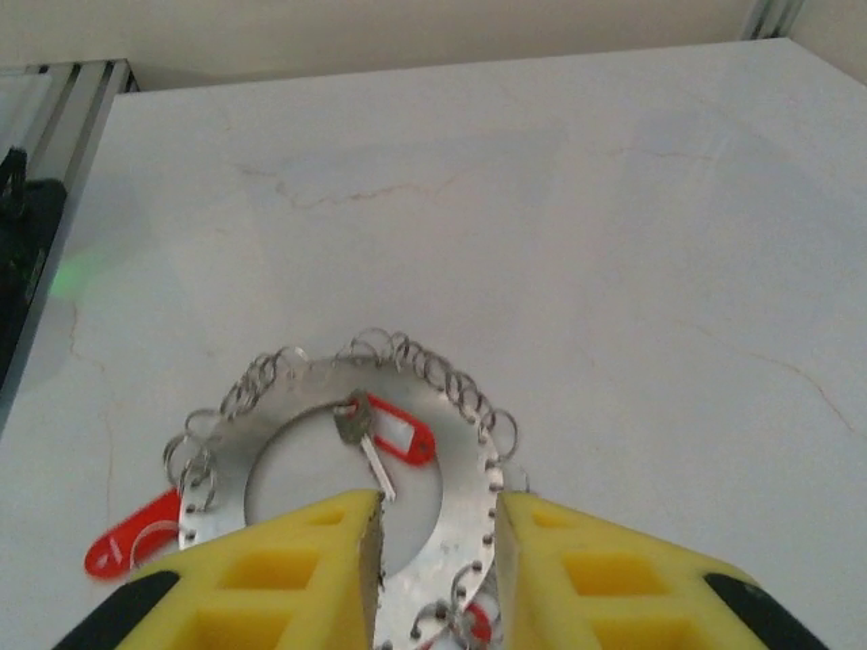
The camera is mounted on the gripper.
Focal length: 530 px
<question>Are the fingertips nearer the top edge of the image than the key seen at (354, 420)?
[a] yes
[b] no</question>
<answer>[b]</answer>
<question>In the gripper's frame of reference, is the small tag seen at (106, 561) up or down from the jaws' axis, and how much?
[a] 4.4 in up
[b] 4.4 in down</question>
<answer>[b]</answer>
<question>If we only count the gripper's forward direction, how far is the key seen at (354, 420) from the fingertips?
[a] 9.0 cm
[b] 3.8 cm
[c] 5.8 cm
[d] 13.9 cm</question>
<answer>[d]</answer>
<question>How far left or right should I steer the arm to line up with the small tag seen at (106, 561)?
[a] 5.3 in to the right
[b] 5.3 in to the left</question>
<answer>[b]</answer>
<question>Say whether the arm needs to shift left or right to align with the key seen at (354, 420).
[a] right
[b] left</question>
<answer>[b]</answer>
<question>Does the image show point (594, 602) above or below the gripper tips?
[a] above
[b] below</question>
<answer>[b]</answer>
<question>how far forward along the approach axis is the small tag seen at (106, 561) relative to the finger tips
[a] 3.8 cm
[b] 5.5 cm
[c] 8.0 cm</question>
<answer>[c]</answer>
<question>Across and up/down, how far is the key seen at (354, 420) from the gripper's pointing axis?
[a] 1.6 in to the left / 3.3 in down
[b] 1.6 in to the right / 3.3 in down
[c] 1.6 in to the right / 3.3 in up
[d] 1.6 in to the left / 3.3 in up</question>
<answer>[a]</answer>
